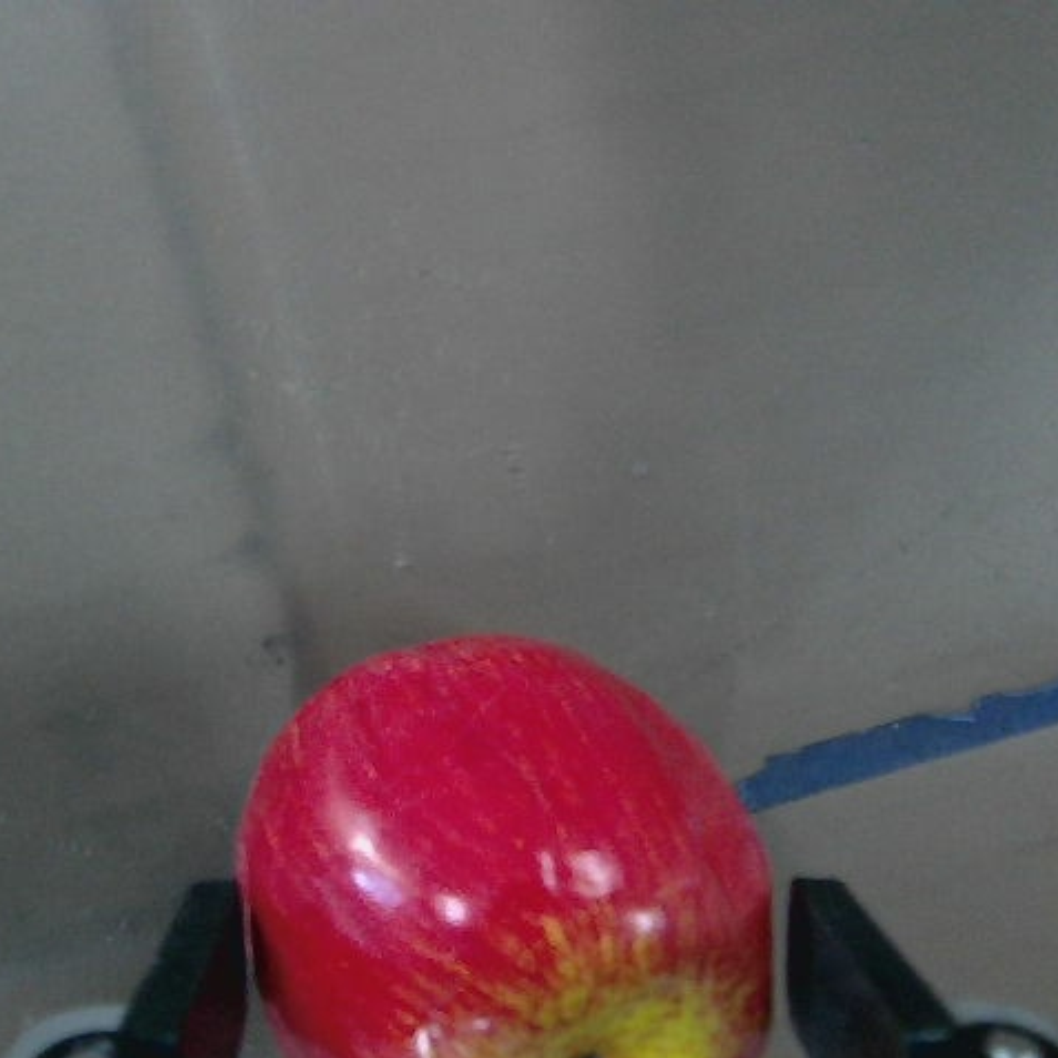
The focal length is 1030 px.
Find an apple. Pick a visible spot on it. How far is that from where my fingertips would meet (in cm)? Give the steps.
Where the fingertips would meet: pixel (522, 905), depth ≈ 16.0 cm
Apple: pixel (504, 866), depth ≈ 12.4 cm
Ahead = object depth - fingertip depth = 12.4 - 16.0 = -3.6 cm
Right of the fingertips ≈ -0.5 cm
Down from the fingertips ≈ -1.8 cm
Distance = √(ahead² + right² + down²) = √((-3.6)² + (-0.5)² + (-1.8)²) = 4.1 cm
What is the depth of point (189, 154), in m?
0.17
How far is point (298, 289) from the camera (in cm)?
17.8
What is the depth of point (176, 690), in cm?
18.7
